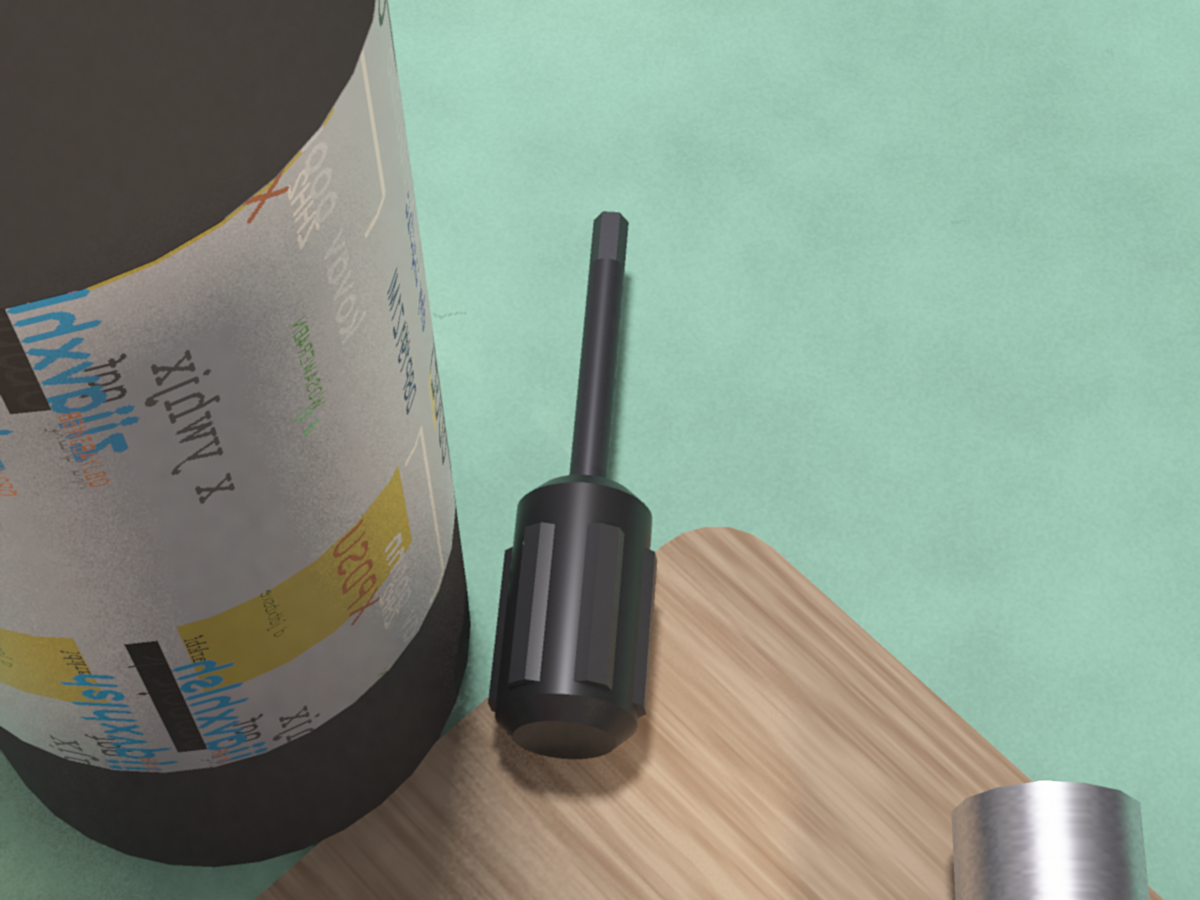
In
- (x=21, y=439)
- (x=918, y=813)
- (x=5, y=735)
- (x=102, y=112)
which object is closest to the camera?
(x=102, y=112)

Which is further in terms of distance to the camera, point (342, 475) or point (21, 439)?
point (342, 475)

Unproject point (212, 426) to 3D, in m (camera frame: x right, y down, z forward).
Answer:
(-0.038, -0.002, 0.207)

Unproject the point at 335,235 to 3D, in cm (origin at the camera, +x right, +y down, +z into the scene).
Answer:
(-2.5, -2.1, 20.2)

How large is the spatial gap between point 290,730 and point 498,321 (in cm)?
10.5

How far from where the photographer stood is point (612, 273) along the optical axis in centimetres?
34.4

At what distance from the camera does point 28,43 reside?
0.505ft

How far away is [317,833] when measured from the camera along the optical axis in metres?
0.31

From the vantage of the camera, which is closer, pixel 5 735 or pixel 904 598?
pixel 5 735

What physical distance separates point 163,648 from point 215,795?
0.05 meters

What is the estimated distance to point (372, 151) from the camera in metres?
0.20

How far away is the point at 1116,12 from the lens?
0.39 m

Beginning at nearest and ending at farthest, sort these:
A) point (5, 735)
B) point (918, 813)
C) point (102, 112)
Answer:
point (102, 112) < point (5, 735) < point (918, 813)

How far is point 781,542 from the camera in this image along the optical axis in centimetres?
33.7

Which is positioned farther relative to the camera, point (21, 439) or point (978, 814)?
point (978, 814)

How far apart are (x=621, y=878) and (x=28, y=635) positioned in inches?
4.21

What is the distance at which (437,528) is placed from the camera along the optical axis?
10.92 inches

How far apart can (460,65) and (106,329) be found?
0.21 metres

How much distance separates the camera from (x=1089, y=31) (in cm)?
38.8

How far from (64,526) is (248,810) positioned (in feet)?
0.29

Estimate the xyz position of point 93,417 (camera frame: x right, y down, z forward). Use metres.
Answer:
(-0.048, -0.003, 0.197)

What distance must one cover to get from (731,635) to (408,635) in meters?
0.07

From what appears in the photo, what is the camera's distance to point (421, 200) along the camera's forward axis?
0.37m
